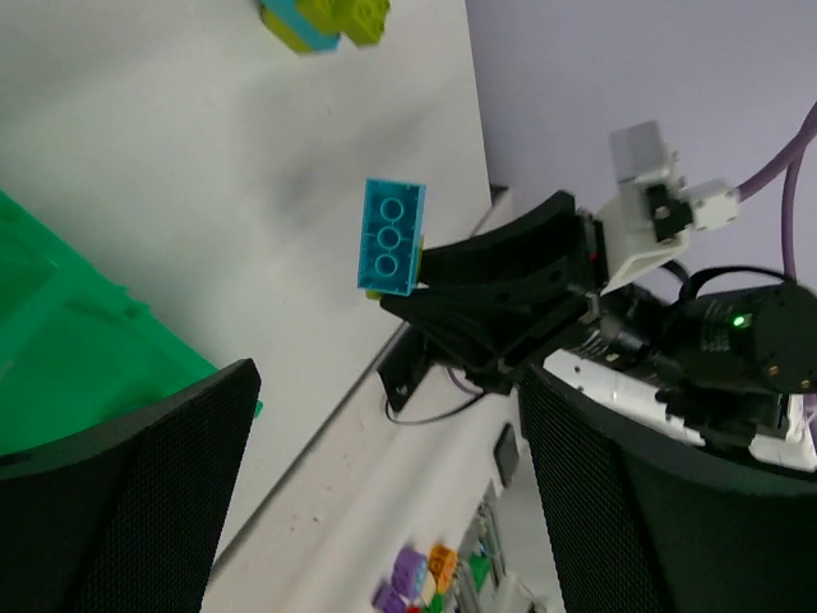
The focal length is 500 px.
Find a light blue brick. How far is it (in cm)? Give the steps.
Location: (392, 204)
Endpoints: (386, 293), (396, 181)
Size in pixels = sqrt((396 - 386)^2 + (293 - 181)^2) = 112 px
Actual size: about 6.4 cm
Distance from the camera = focal length * actual size / size in pixels = 500 * 6.4 / 112 = 28.6 cm
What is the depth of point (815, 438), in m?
0.41
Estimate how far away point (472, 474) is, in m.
0.87
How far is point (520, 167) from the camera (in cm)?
72.9
